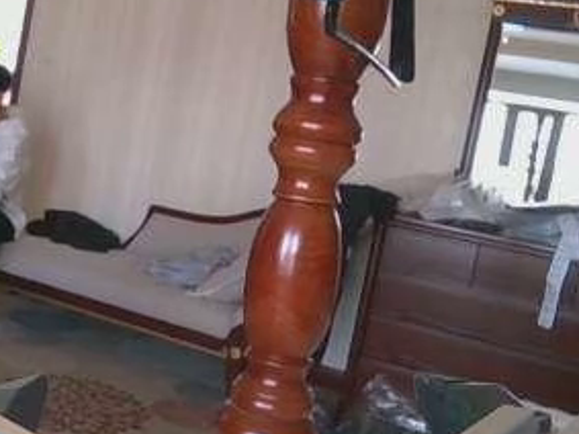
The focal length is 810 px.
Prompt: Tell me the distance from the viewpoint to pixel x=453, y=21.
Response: Approximately 3.63 metres.

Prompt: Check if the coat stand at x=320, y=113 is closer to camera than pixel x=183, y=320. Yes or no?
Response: Yes.

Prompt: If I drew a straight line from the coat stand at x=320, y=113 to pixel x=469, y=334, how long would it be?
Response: Approximately 2.64 metres.

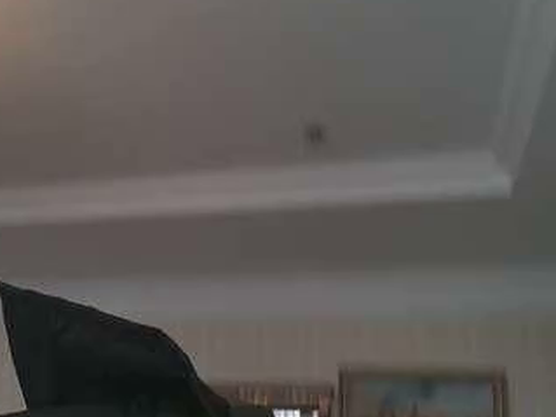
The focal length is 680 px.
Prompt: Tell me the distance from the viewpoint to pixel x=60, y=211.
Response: Approximately 3.10 metres.

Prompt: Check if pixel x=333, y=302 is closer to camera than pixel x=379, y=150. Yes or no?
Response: No.

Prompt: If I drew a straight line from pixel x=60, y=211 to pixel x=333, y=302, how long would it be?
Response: Approximately 1.56 metres.

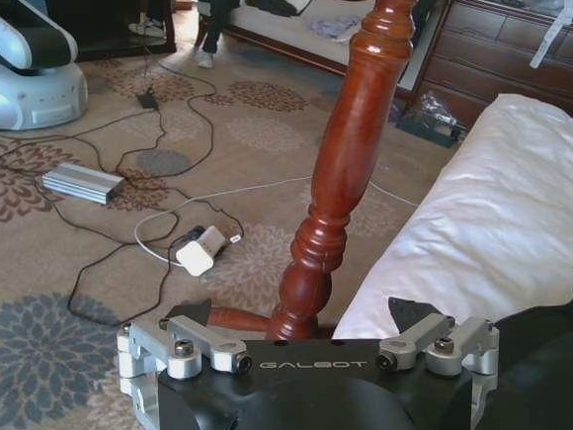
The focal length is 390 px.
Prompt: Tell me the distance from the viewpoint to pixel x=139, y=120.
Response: Approximately 2.06 metres.

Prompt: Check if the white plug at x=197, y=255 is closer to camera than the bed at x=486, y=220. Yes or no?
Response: No.

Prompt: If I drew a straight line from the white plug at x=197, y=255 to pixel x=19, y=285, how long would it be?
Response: Approximately 0.50 metres.

